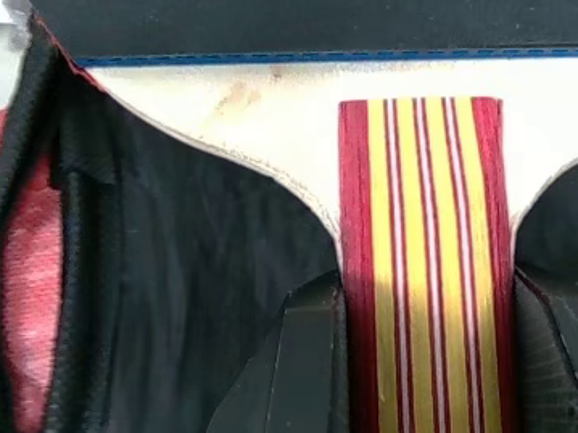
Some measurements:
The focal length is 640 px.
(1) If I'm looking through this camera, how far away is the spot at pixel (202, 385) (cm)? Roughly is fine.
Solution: 12 cm or so.
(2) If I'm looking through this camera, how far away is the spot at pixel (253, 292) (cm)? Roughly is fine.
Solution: 13 cm or so.
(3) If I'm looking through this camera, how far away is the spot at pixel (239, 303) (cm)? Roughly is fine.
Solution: 13 cm or so.
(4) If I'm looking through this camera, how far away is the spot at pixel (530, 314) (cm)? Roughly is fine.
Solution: 8 cm or so.
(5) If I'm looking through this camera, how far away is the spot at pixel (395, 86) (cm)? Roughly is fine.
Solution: 10 cm or so.
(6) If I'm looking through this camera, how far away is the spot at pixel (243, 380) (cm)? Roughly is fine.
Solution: 7 cm or so.
